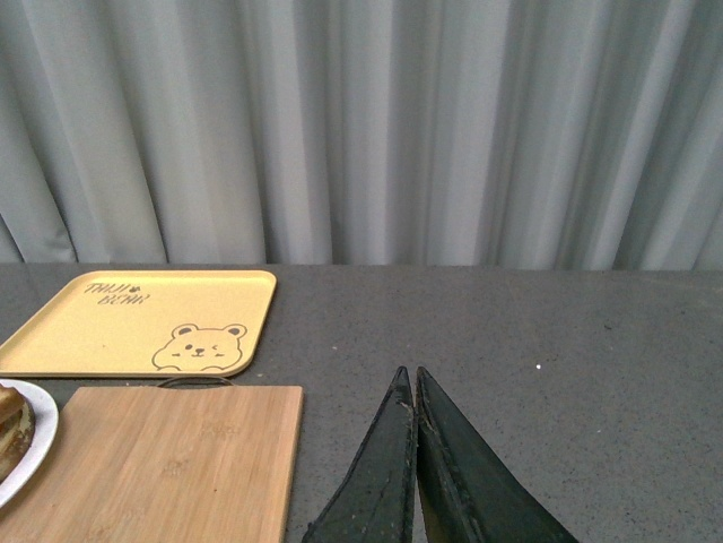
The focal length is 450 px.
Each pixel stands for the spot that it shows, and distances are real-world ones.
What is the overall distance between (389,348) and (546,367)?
0.604 ft

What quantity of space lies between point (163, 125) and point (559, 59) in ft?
1.81

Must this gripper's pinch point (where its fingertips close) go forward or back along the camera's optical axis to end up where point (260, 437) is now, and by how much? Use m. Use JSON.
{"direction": "forward", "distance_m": 0.308}

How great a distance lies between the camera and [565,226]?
2.338 ft

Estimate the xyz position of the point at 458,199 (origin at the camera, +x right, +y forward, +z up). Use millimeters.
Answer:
(148, 696, 119)

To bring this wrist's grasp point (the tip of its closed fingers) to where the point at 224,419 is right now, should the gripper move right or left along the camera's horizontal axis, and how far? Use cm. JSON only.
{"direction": "left", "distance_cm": 14.1}

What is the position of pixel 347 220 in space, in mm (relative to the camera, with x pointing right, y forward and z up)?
(-24, 740, 93)

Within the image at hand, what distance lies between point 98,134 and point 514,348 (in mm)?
628

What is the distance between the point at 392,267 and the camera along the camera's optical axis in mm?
741

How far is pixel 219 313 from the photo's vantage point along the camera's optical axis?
2.028 feet

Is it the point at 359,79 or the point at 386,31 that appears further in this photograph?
the point at 359,79

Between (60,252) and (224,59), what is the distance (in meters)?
0.43

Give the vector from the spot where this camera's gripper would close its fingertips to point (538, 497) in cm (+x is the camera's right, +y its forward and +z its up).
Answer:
(14.2, 27.9, -16.4)

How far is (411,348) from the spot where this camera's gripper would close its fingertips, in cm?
45.9

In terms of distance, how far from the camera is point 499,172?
676 mm

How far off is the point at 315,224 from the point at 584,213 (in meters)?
0.42

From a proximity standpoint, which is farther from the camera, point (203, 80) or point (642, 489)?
point (203, 80)

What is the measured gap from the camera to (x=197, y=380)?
1.649 ft

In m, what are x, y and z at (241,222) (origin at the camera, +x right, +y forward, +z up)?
(-0.191, 0.712, 0.087)

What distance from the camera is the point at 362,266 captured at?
2.446ft

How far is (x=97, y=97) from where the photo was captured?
0.60m

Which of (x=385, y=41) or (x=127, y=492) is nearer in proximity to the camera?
(x=127, y=492)

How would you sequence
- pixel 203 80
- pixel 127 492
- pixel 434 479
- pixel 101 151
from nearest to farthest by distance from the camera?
pixel 434 479, pixel 127 492, pixel 203 80, pixel 101 151

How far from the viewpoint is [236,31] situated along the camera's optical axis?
23.12 inches

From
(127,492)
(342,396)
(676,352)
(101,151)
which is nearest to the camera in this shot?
(127,492)

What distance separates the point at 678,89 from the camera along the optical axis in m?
0.61

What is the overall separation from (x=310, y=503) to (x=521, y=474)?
0.615 ft
